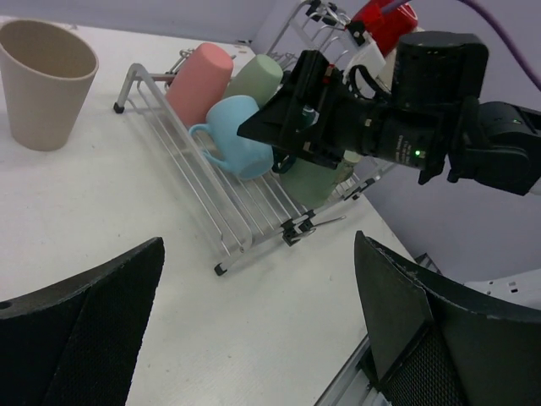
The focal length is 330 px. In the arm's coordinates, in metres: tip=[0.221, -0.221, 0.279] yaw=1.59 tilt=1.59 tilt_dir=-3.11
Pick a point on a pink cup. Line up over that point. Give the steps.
Pink cup: pixel (198, 86)
Spot straight below the gripper: (117, 392)
Error right in the picture ≈ -0.030 m (measured parallel to the ground, though from here the point appears right of the landing spot)
Error up in the picture ≈ 0.357 m
Picture right, in the arm's axes = (cos(yaw), sin(yaw)) = (cos(1.59), sin(1.59)) = (-0.019, 1.000)
Picture up, in the arm's axes = (-sin(yaw), cos(yaw)) = (-1.000, -0.019)
Move = error right × picture right + error up × picture up = -0.030 × (-0.019, 1.000) + 0.357 × (-1.000, -0.019) = (-0.356, -0.037) m
Goal = tip + move = (0.221, -0.221) + (-0.356, -0.037) = (-0.135, -0.258) m
Length of the move = √((-0.356)² + (-0.037)²) = 0.358 m
Lined up already (within 0.02 m)? 0.358 ≥ 0.02, so no
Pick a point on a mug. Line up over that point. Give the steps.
Mug: pixel (247, 156)
Spot straight below the gripper: (117, 392)
Error right in the picture ≈ 0.061 m
Error up in the picture ≈ 0.274 m
Picture right, in the arm's axes = (cos(yaw), sin(yaw)) = (cos(1.59), sin(1.59)) = (-0.019, 1.000)
Picture up, in the arm's axes = (-sin(yaw), cos(yaw)) = (-1.000, -0.019)
Move = error right × picture right + error up × picture up = 0.061 × (-0.019, 1.000) + 0.274 × (-1.000, -0.019) = (-0.275, 0.056) m
Goal = tip + move = (0.221, -0.221) + (-0.275, 0.056) = (-0.054, -0.165) m
Length of the move = √((-0.275)² + 0.056²) = 0.281 m
Lined up already (within 0.02 m)? 0.281 ≥ 0.02, so no
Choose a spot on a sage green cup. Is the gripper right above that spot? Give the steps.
Sage green cup: pixel (308, 182)
Spot straight below the gripper: (117, 392)
Error right in the picture ≈ 0.177 m
Error up in the picture ≈ 0.298 m
Picture right, in the arm's axes = (cos(yaw), sin(yaw)) = (cos(1.59), sin(1.59)) = (-0.019, 1.000)
Picture up, in the arm's axes = (-sin(yaw), cos(yaw)) = (-1.000, -0.019)
Move = error right × picture right + error up × picture up = 0.177 × (-0.019, 1.000) + 0.298 × (-1.000, -0.019) = (-0.301, 0.171) m
Goal = tip + move = (0.221, -0.221) + (-0.301, 0.171) = (-0.080, -0.050) m
Length of the move = √((-0.301)² + 0.171²) = 0.346 m
Lined up (within 0.02 m)? 0.346 ≥ 0.02, so no
